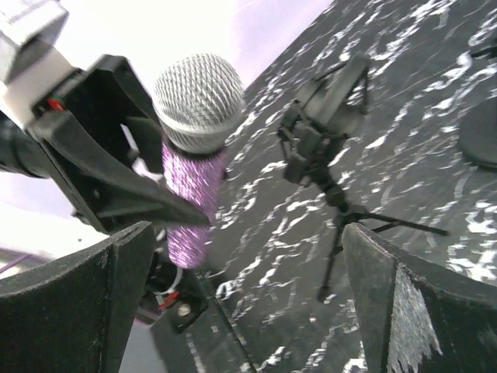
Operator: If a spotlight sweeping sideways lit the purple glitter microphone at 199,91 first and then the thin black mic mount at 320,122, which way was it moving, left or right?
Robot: right
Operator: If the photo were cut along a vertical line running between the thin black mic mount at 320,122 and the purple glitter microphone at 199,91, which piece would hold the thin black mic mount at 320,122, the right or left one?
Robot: right
